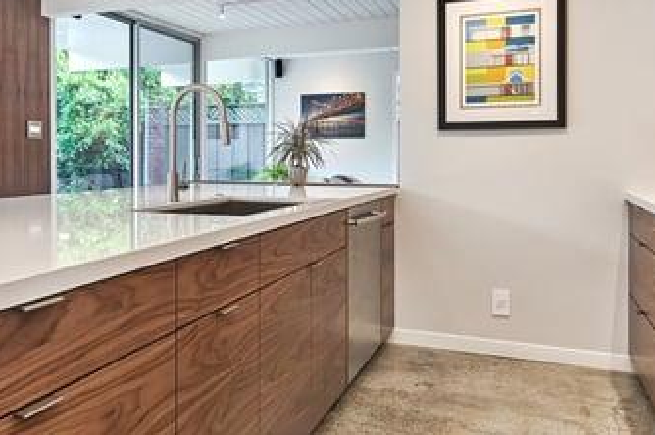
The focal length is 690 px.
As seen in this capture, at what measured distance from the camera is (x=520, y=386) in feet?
10.2

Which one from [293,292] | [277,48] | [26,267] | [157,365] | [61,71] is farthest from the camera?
[277,48]

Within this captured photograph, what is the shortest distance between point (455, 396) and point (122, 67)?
437cm

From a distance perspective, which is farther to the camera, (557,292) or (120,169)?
(120,169)

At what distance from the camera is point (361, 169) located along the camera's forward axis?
8.21 m

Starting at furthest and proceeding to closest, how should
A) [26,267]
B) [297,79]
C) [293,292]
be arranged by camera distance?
[297,79] → [293,292] → [26,267]

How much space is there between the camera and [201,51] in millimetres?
7323

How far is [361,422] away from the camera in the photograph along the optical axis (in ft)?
8.57

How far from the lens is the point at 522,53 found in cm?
352

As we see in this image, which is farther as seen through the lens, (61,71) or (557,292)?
(61,71)

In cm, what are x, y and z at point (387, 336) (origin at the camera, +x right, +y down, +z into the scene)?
(32, 64, 370)

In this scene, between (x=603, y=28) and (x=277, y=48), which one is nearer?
(x=603, y=28)

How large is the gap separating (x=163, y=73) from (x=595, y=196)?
4.49 meters

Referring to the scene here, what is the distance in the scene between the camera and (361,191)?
3549 mm

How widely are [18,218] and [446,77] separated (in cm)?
248

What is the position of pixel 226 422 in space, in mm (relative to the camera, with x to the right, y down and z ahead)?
(-240, 487, 1601)

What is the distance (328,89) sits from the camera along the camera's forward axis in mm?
8287

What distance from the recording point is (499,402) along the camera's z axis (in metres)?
2.88

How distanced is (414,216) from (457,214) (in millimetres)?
231

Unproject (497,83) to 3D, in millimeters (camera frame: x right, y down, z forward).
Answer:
(852, -671, 3575)

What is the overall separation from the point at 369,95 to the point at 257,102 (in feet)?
4.31

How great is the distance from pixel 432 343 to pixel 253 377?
2.12m

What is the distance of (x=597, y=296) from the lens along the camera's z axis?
11.3 ft
